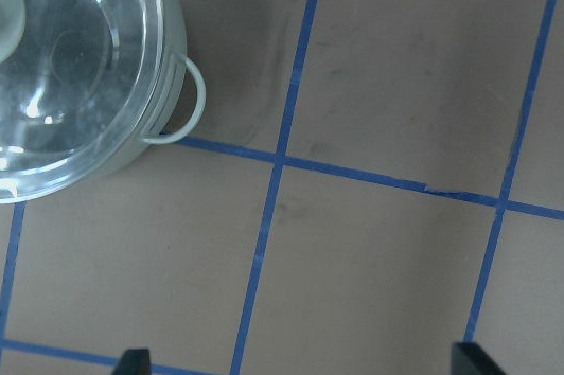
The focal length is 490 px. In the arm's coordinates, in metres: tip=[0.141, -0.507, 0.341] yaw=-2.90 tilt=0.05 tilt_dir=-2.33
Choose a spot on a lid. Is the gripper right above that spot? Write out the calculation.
Lid: pixel (47, 115)
Where the gripper would land: (260, 209)
Offset right in the image ≈ -0.166 m
Offset up in the image ≈ 0.090 m
Image right, in the arm's axes = (cos(yaw), sin(yaw)) = (cos(-2.90), sin(-2.90)) = (-0.971, -0.239)
Image up, in the arm's axes = (-sin(yaw), cos(yaw)) = (0.239, -0.971)
Move = offset right * image right + offset up * image up = -0.166 * (-0.971, -0.239) + 0.090 * (0.239, -0.971) = (0.183, -0.048) m
Goal = tip + move = (0.141, -0.507) + (0.183, -0.048) = (0.324, -0.555) m
Distance to move = sqrt(0.183^2 + (-0.048)^2) = 0.189 m
Lined up (within 0.02 m)? 0.189 >= 0.02, so no
